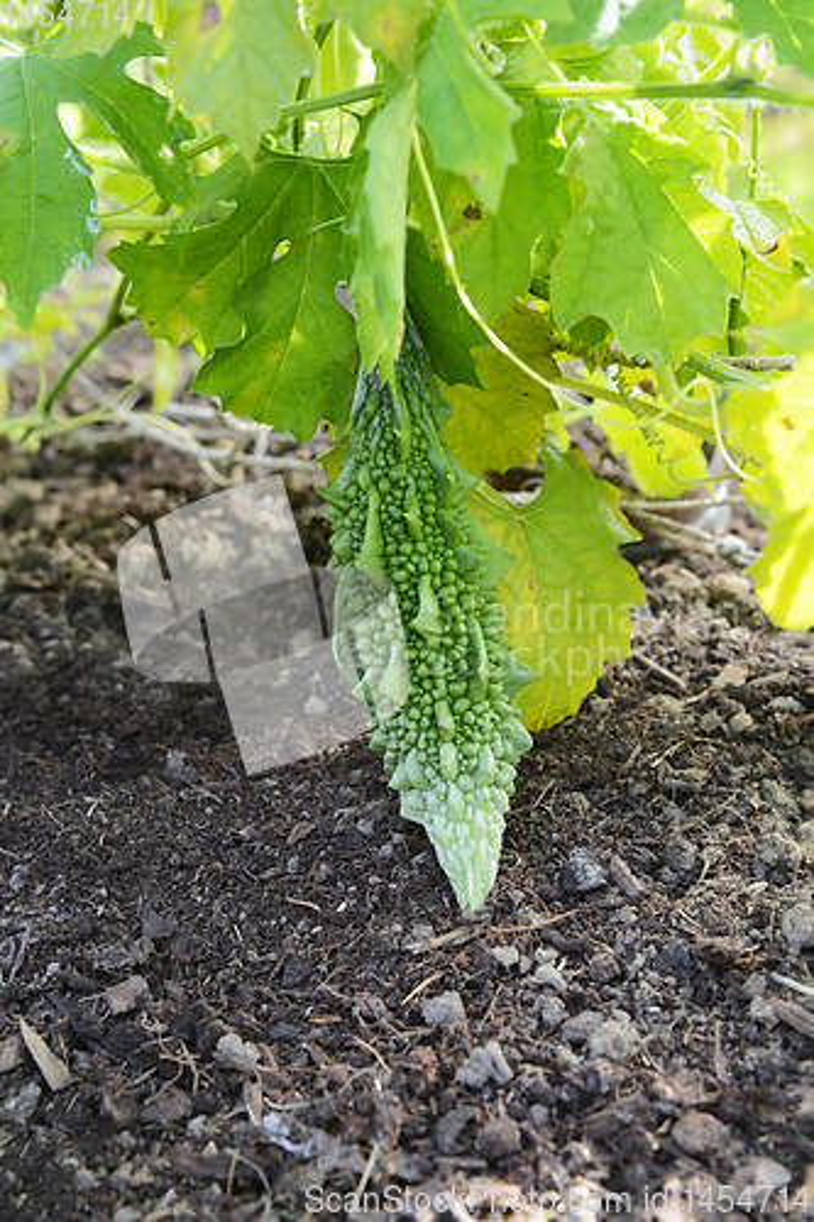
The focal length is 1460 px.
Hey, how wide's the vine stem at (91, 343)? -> Roughly 0.5cm.
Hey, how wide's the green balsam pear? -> Roughly 5.4cm.
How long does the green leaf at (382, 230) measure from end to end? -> Roughly 7.7cm.
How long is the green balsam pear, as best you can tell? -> Roughly 18.8cm.
